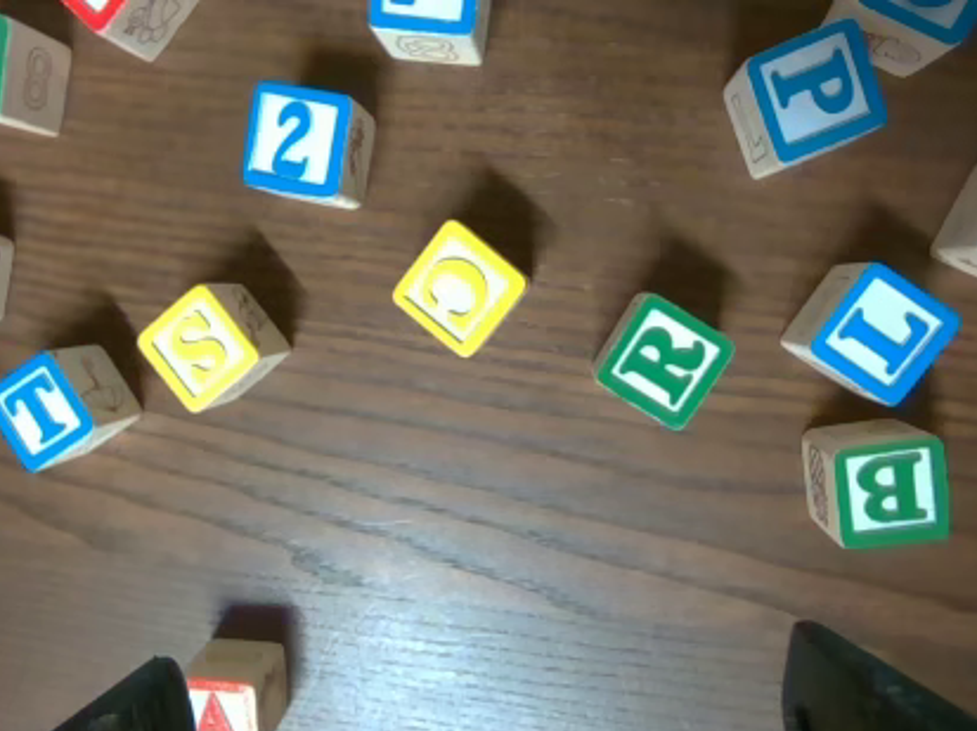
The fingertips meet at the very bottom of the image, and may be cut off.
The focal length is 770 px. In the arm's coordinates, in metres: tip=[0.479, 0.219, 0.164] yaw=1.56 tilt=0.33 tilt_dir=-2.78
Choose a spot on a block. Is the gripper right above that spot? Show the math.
Block: pixel (874, 330)
Going straight down, the gripper lands at: (526, 468)
Error right in the image ≈ 0.096 m
Error up in the image ≈ 0.048 m
Image right, in the arm's axes = (cos(yaw), sin(yaw)) = (cos(1.56), sin(1.56)) = (0.011, 1.000)
Image up, in the arm's axes = (-sin(yaw), cos(yaw)) = (-1.000, 0.011)
Move = error right × image right + error up × image up = 0.096 × (0.011, 1.000) + 0.048 × (-1.000, 0.011) = (-0.047, 0.097) m
Goal = tip + move = (0.479, 0.219) + (-0.047, 0.097) = (0.432, 0.316) m
Distance to move = √((-0.047)² + 0.097²) = 0.108 m
Lined up (within 0.02 m)? 0.108 ≥ 0.02, so no
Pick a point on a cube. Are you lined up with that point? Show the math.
Cube: pixel (805, 102)
Going straight down, the gripper lands at: (526, 468)
Error right in the image ≈ 0.074 m
Error up in the image ≈ 0.108 m
Image right, in the arm's axes = (cos(yaw), sin(yaw)) = (cos(1.56), sin(1.56)) = (0.011, 1.000)
Image up, in the arm's axes = (-sin(yaw), cos(yaw)) = (-1.000, 0.011)
Move = error right × image right + error up × image up = 0.074 × (0.011, 1.000) + 0.108 × (-1.000, 0.011) = (-0.107, 0.075) m
Goal = tip + move = (0.479, 0.219) + (-0.107, 0.075) = (0.372, 0.294) m
Distance to move = √((-0.107)² + 0.075²) = 0.131 m
Lined up (within 0.02 m)? 0.131 ≥ 0.02, so no
